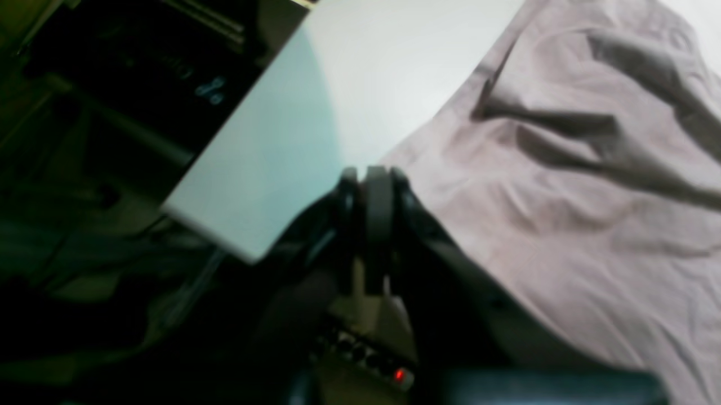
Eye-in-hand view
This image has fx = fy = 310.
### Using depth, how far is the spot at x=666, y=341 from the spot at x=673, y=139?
around 6.5 inches

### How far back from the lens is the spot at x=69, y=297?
around 35.0 inches

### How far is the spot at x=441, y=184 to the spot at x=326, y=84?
around 5.0 inches

